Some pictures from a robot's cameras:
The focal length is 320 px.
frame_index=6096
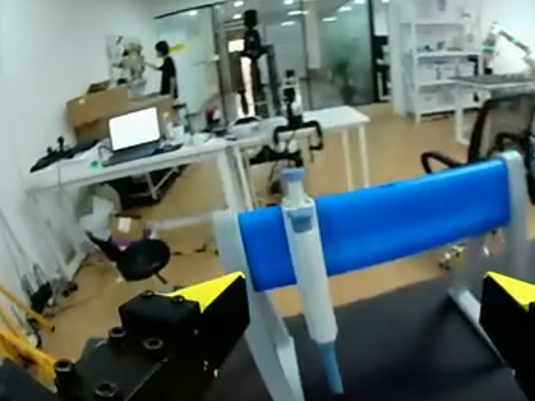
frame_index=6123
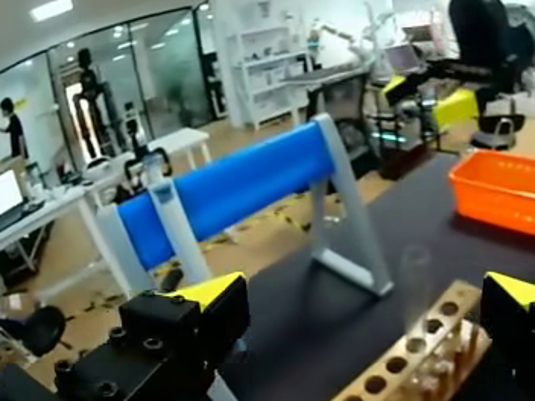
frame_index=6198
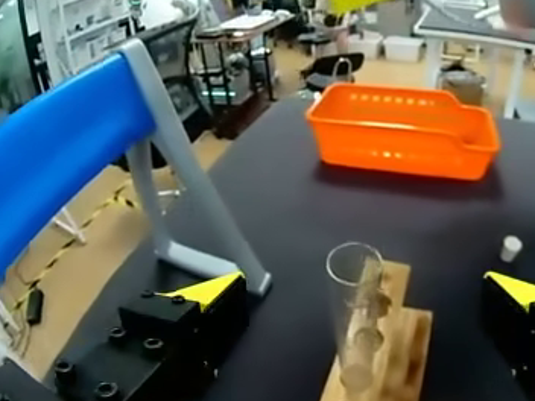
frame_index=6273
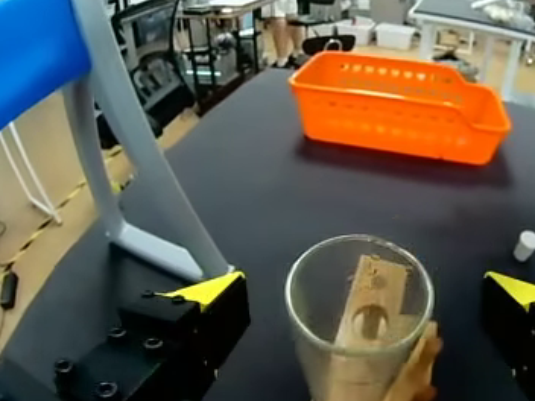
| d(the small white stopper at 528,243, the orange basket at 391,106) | 0.2 meters. |
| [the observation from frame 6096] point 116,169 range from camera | 1.7 meters. |
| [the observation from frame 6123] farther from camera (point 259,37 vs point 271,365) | Point 259,37. |
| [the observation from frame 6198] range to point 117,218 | 1.8 meters. |
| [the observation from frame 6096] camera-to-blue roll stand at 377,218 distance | 0.3 meters. |
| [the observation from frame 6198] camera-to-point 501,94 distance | 2.2 meters. |
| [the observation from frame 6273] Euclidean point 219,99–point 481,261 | 2.3 meters. |
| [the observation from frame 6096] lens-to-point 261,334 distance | 0.3 meters. |
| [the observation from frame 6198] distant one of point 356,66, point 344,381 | Point 356,66. |
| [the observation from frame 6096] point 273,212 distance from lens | 0.3 meters. |
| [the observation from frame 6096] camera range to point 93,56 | 3.1 meters. |
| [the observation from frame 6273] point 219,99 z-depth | 2.4 meters. |
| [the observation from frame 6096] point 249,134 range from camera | 1.7 meters. |
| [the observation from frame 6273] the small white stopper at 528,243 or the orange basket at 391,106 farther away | The orange basket. |
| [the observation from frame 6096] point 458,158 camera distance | 2.7 meters. |
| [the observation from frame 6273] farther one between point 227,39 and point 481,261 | Point 227,39. |
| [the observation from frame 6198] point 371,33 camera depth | 3.3 meters. |
